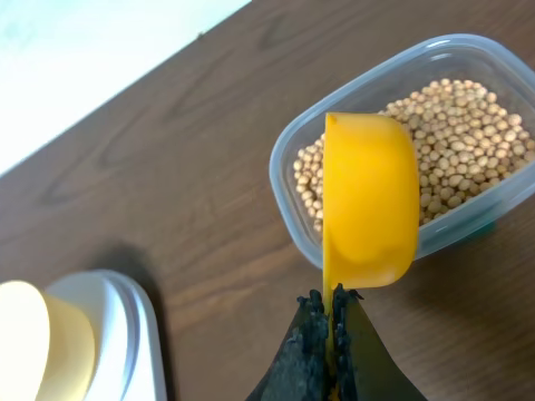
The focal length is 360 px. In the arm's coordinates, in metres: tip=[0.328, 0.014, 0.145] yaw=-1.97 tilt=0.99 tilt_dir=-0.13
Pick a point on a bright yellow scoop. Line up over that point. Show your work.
Bright yellow scoop: at (371, 187)
Spot straight below the gripper: (413, 370)
Gap right in the image ≈ 0.017 m (measured parallel to the ground, though from here the point appears left of the landing spot)
Gap up in the image ≈ 0.040 m
Image right, in the arm's axes = (cos(yaw), sin(yaw)) = (cos(-1.97), sin(-1.97)) = (-0.389, -0.921)
Image up, in the arm's axes = (-sin(yaw), cos(yaw)) = (0.921, -0.389)
Move = gap right × image right + gap up × image up = 0.017 × (-0.389, -0.921) + 0.040 × (0.921, -0.389) = (0.030, -0.031) m
New position = tip + move = (0.328, 0.014) + (0.030, -0.031) = (0.358, -0.017) m
Length of the move = √(0.030² + (-0.031)²) = 0.043 m
Lined up before the move (within 0.02 m)? 0.043 ≥ 0.02, so no
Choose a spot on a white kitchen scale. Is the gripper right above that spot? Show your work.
White kitchen scale: at (101, 291)
Spot straight below the gripper: (413, 370)
Gap right in the image ≈ -0.235 m
Gap up in the image ≈ 0.058 m
Image right, in the arm's axes = (cos(yaw), sin(yaw)) = (cos(-1.97), sin(-1.97)) = (-0.389, -0.921)
Image up, in the arm's axes = (-sin(yaw), cos(yaw)) = (0.921, -0.389)
Move = gap right × image right + gap up × image up = -0.235 × (-0.389, -0.921) + 0.058 × (0.921, -0.389) = (0.145, 0.194) m
New position = tip + move = (0.328, 0.014) + (0.145, 0.194) = (0.473, 0.208) m
Length of the move = √(0.145² + 0.194²) = 0.242 m
Lined up (within 0.02 m)? 0.242 ≥ 0.02, so no
